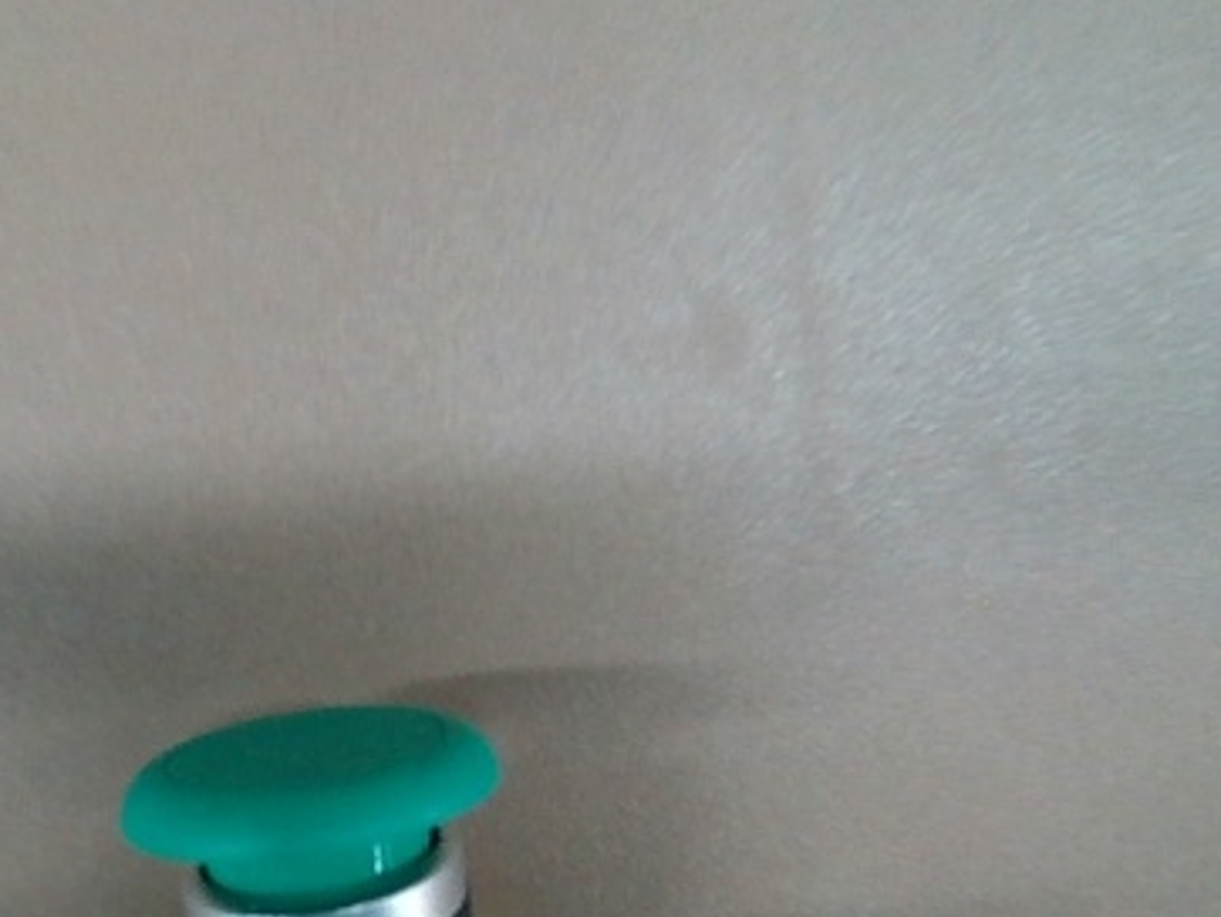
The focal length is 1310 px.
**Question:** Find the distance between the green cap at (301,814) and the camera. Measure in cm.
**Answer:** around 12.1 centimetres

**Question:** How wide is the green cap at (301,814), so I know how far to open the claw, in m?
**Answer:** around 0.036 metres

